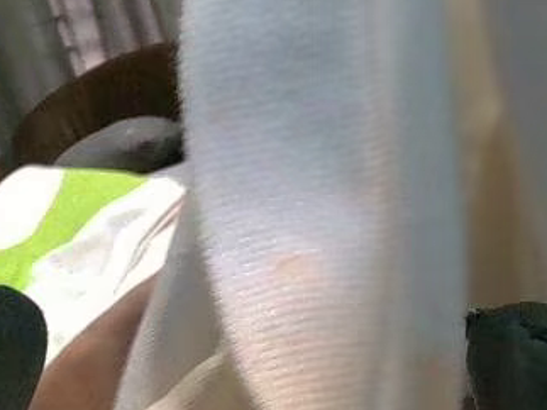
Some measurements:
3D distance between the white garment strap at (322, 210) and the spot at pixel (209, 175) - 1.4 cm.
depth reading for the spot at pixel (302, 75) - 8.7 cm.
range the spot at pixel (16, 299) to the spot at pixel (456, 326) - 6.7 cm.
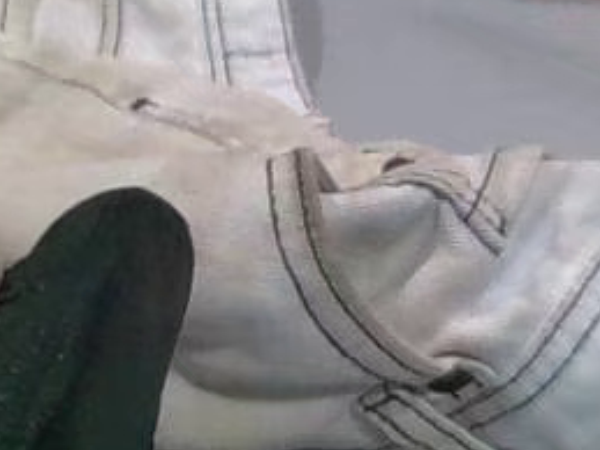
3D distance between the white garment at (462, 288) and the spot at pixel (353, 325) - 2.3 cm.
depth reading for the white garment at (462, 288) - 17.3 cm.
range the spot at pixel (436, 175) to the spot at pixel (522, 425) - 5.0 cm.
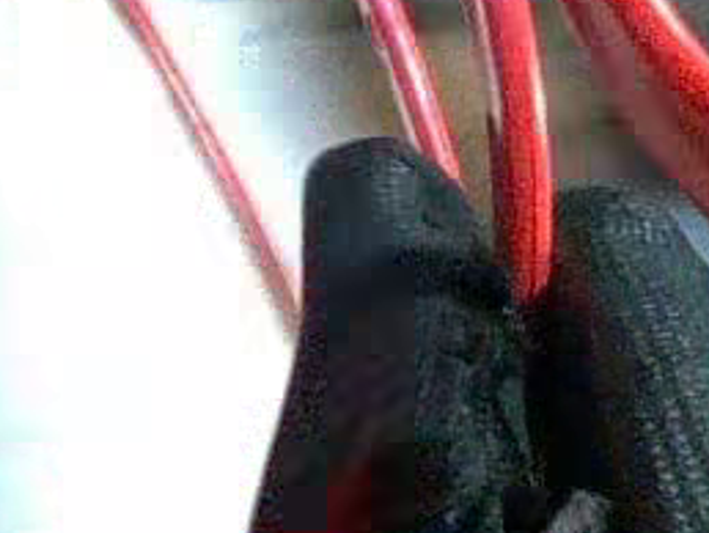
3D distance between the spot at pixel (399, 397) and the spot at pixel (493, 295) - 1.2 cm.
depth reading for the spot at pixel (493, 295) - 7.3 cm.
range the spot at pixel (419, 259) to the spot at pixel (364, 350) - 0.9 cm.
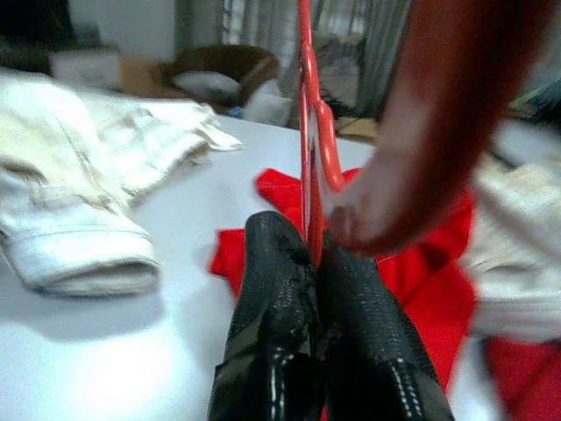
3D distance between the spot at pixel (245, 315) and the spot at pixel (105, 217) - 22.4 cm.
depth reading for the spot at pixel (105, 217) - 25.3 cm.
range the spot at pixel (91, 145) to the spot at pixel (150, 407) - 29.3 cm.
